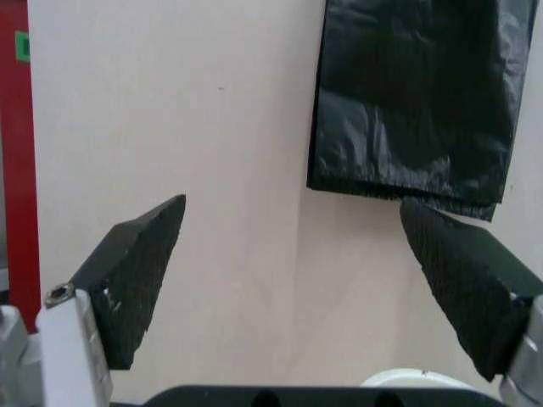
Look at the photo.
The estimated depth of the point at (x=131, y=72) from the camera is 40.8 centimeters.
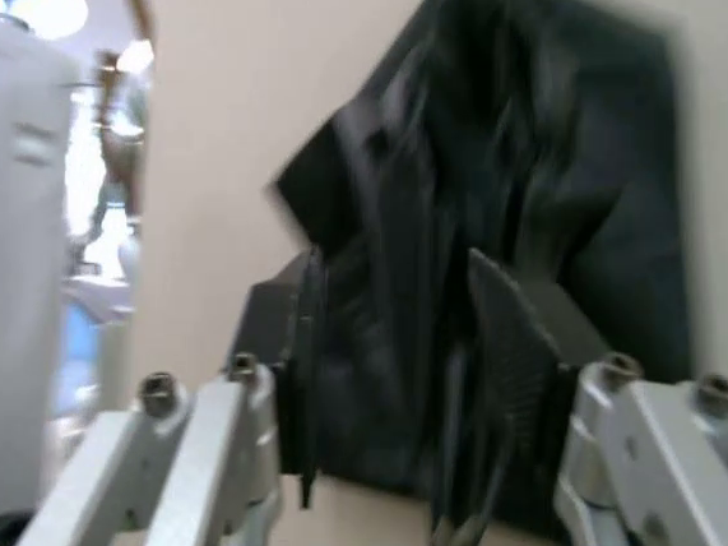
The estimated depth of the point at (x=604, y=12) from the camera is 33.8 centimeters.
